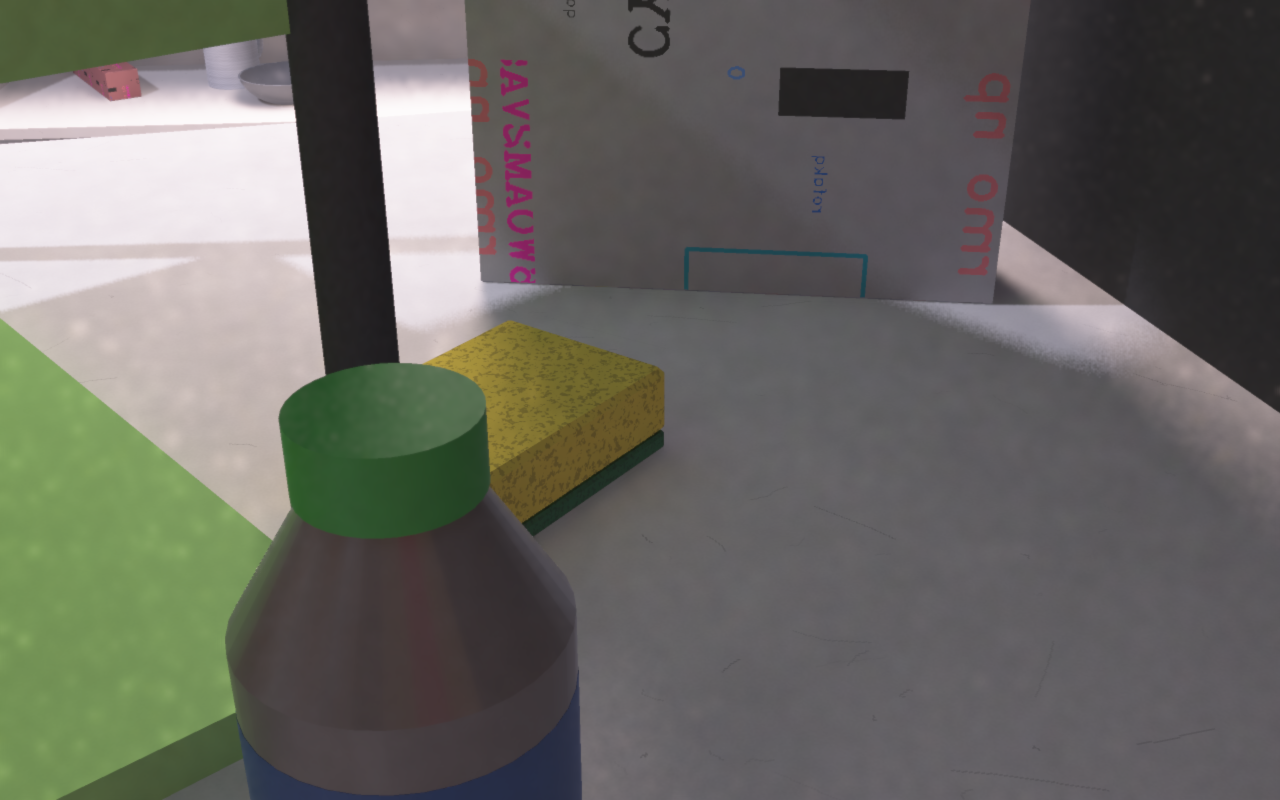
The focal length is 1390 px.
| greater camera distance (the surface at (945, 210), the bottle at (402, 610)) | The surface at (945, 210). |
| greater camera distance (the surface at (508, 457), the surface at (495, 158)) | The surface at (495, 158). |
| greater camera distance (the surface at (578, 606), the surface at (891, 105)) | The surface at (891, 105). |
